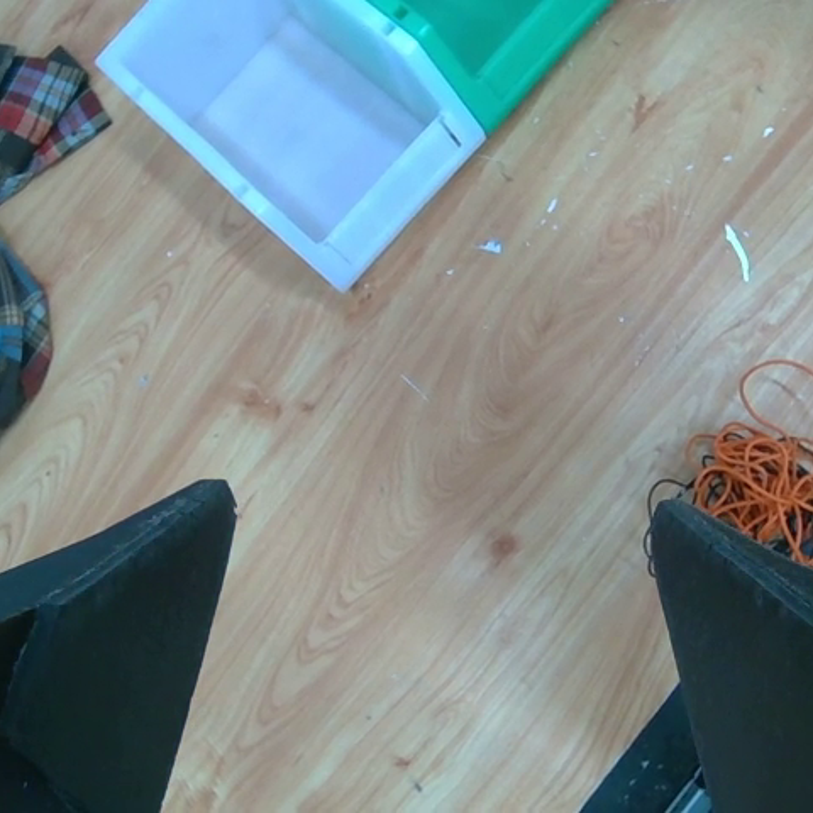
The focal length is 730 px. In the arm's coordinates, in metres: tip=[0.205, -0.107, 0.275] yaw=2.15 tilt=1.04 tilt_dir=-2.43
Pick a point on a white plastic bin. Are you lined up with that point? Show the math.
White plastic bin: pixel (293, 88)
Spot straight below the gripper: (543, 521)
Error right in the picture ≈ -0.155 m
Error up in the picture ≈ 0.267 m
Picture right, in the arm's axes = (cos(yaw), sin(yaw)) = (cos(2.15), sin(2.15)) = (-0.547, 0.837)
Picture up, in the arm's axes = (-sin(yaw), cos(yaw)) = (-0.837, -0.547)
Move = error right × picture right + error up × picture up = -0.155 × (-0.547, 0.837) + 0.267 × (-0.837, -0.547) = (-0.139, -0.276) m
New position = tip + move = (0.205, -0.107) + (-0.139, -0.276) = (0.066, -0.383) m
Distance to move = √((-0.139)² + (-0.276)²) = 0.309 m
Lined up (within 0.02 m)? 0.309 ≥ 0.02, so no
